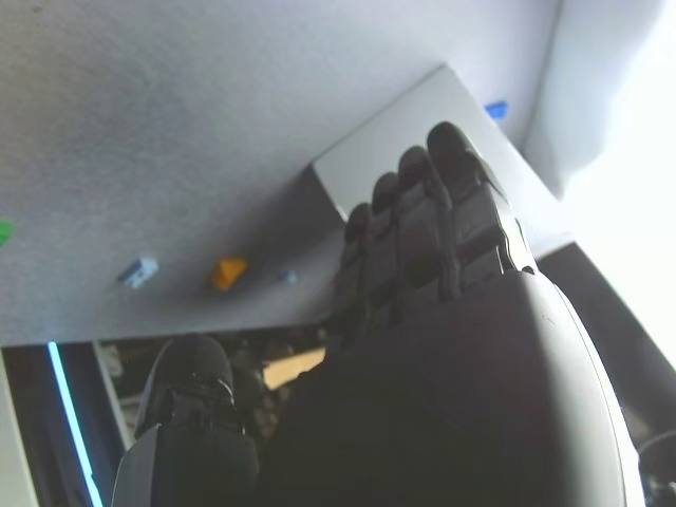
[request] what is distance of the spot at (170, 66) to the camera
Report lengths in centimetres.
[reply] 18.4 cm
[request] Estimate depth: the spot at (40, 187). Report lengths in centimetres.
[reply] 20.7 cm
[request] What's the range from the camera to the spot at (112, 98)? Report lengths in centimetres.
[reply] 18.4 cm
